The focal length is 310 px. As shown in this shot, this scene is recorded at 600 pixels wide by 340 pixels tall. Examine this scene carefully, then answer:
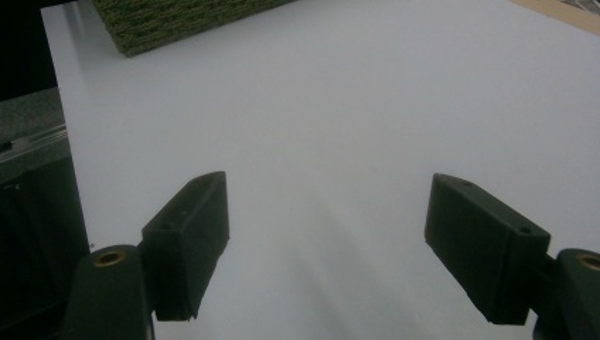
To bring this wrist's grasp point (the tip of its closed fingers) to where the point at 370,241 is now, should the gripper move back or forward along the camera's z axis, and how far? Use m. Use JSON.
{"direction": "forward", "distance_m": 0.081}

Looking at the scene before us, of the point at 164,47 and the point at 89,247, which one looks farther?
the point at 164,47

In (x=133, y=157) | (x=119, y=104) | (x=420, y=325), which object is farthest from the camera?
(x=119, y=104)

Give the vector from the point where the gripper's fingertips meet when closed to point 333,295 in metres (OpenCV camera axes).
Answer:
(0.011, 0.062, 0.062)

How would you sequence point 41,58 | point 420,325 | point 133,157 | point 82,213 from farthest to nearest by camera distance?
1. point 41,58
2. point 133,157
3. point 82,213
4. point 420,325

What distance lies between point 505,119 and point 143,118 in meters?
0.31

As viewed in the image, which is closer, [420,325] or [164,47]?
[420,325]

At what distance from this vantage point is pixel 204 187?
0.09 meters

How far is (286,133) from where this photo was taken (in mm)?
254

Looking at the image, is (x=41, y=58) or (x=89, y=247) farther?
(x=41, y=58)

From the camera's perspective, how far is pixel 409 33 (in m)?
0.34

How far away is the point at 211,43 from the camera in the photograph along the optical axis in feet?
1.12

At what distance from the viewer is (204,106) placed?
0.916 feet

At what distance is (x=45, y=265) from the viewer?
0.847 ft

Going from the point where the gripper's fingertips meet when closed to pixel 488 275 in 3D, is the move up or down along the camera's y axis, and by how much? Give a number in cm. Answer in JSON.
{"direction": "down", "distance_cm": 1.7}

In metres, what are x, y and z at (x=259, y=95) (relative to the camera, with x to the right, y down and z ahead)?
(-0.036, -0.070, 0.284)

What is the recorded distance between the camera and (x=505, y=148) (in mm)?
232

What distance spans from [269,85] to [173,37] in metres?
0.14

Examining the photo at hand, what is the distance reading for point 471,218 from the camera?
79 millimetres

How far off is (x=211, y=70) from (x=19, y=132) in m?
1.35

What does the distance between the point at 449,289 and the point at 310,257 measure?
0.265 ft

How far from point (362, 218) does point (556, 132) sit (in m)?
0.18

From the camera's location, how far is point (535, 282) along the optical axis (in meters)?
0.07

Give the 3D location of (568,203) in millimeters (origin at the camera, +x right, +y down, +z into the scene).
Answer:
(177, 21, 201)

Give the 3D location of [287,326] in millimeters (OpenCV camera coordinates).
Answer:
(-6, 84, 166)

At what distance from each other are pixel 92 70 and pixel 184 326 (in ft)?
0.96

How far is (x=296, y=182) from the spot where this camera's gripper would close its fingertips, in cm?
11.2
